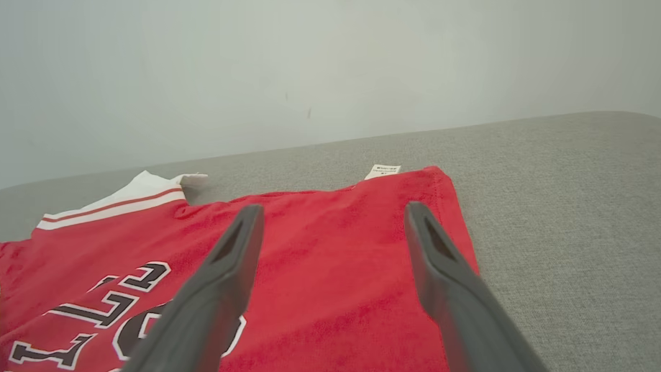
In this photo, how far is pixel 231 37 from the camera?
59.0 cm

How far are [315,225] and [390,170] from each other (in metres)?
0.117

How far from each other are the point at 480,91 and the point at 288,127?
0.336 metres

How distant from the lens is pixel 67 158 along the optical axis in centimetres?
73.0

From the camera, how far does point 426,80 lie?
0.582 meters

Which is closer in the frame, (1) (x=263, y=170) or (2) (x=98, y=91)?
(1) (x=263, y=170)

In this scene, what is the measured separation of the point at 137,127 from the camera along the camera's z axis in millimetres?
681

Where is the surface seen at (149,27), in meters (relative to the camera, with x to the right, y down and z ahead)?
(-0.297, -0.261, 0.598)

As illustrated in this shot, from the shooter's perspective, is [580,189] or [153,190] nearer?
[580,189]

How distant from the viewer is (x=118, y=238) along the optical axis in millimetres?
317

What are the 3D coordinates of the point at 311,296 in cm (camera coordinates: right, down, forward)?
(-1.2, 7.2, 22.8)

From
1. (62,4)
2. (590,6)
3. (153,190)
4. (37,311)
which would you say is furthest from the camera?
(62,4)

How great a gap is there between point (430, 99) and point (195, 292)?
58.0 centimetres

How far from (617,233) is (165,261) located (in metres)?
0.332

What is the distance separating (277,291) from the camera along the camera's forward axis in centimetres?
23.8

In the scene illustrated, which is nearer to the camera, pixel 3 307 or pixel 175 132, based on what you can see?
pixel 3 307

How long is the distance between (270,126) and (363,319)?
0.500 m

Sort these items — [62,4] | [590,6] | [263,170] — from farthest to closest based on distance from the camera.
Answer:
[62,4] > [590,6] > [263,170]

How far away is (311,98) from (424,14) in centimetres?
22.1

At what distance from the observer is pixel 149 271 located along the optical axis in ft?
0.872

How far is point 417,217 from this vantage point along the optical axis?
0.332 feet

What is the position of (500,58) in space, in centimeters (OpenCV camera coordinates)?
(27.0, -20.3, 55.3)

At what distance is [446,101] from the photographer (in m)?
0.592
